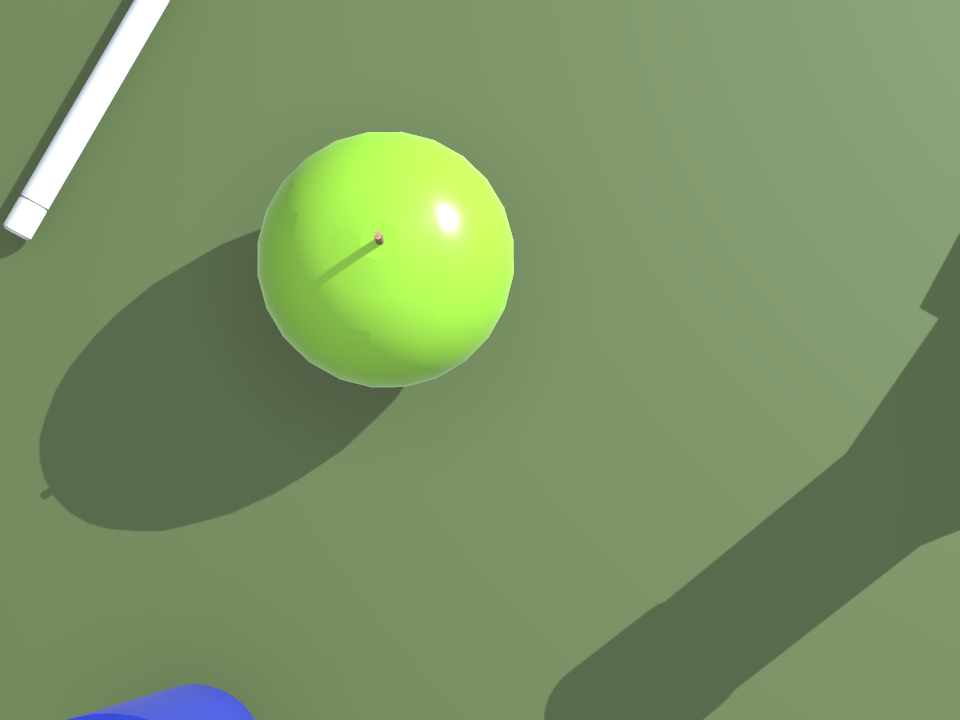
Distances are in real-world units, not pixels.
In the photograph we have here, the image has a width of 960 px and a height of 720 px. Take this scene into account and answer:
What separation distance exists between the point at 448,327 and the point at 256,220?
101mm

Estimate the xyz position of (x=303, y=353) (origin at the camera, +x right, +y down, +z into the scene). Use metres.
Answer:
(-0.054, -0.002, 0.421)

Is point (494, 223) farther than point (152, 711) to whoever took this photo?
Yes

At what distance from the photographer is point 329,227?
397 mm

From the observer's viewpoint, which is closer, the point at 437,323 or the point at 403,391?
the point at 437,323

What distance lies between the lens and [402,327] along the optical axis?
400mm

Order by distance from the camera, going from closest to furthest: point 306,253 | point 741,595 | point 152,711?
point 152,711, point 306,253, point 741,595

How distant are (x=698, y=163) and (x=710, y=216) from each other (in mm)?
19

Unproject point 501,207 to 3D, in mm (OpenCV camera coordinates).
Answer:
(7, -47, 424)

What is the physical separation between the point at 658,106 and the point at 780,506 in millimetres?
144

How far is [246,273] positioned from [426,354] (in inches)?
3.61

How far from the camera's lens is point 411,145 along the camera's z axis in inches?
16.20

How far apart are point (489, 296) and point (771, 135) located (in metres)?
0.131

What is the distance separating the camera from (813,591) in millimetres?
463

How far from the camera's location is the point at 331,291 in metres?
0.398

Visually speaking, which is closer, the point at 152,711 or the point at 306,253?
the point at 152,711

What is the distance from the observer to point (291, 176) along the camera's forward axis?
0.417 m

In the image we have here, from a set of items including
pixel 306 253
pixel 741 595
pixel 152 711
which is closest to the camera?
pixel 152 711

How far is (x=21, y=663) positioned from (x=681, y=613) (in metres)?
0.222

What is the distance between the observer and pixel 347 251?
1.299 feet

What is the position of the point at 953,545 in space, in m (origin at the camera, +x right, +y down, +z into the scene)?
(0.161, 0.063, 0.465)

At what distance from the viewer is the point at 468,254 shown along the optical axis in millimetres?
402

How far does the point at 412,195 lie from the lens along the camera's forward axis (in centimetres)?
39.9
